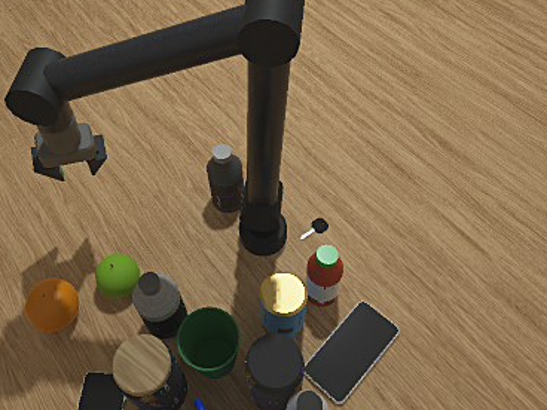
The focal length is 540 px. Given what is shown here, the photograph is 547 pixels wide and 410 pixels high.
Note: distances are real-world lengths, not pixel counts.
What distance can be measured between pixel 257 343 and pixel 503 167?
58.6 centimetres

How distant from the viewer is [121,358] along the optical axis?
68.3cm

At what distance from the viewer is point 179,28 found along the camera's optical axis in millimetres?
533

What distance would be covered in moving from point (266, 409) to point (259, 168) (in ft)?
1.095

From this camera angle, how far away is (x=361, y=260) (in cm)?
91.6

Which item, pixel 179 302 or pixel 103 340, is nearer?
pixel 179 302

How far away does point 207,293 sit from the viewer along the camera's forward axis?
0.884 metres

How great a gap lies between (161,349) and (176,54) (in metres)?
0.378

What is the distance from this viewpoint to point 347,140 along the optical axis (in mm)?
1045

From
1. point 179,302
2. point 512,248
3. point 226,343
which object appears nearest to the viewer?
point 179,302

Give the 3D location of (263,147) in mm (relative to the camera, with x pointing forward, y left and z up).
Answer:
(680, 13, 73)

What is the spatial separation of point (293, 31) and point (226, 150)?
37.2 centimetres

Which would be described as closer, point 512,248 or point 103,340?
point 103,340

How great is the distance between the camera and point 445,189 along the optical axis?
98.7 centimetres

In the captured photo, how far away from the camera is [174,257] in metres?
0.917

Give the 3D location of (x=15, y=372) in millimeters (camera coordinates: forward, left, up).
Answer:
(815, 405, -263)

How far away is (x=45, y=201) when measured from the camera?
0.976 meters
